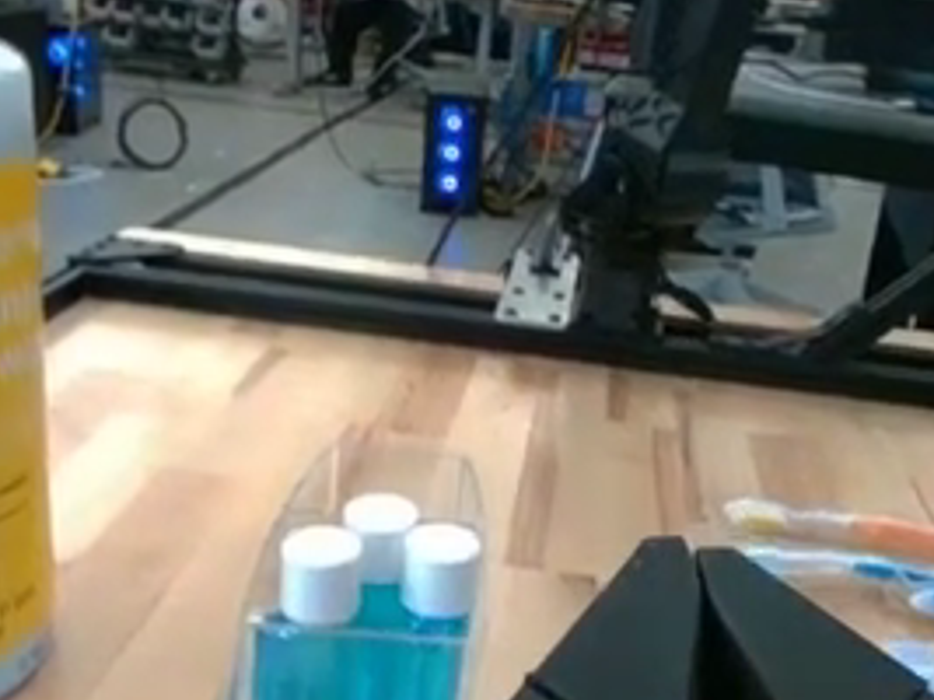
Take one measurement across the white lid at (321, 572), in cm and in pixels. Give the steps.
True size ≈ 2.7 cm
Opposite edges: (321, 526), (321, 624)
Apparent size = 624 - 526 = 98 px
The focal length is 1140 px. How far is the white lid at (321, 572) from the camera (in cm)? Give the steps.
Depth = focal length × true size / apparent size = 1140 × 2.7 / 98 = 31.4 cm
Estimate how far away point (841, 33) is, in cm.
118.4
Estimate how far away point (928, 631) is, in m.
0.427
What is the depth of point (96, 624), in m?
0.367
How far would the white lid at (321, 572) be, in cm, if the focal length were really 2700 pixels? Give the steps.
Depth = focal length × true size / apparent size = 2700 × 2.7 / 98 = 74.4 cm
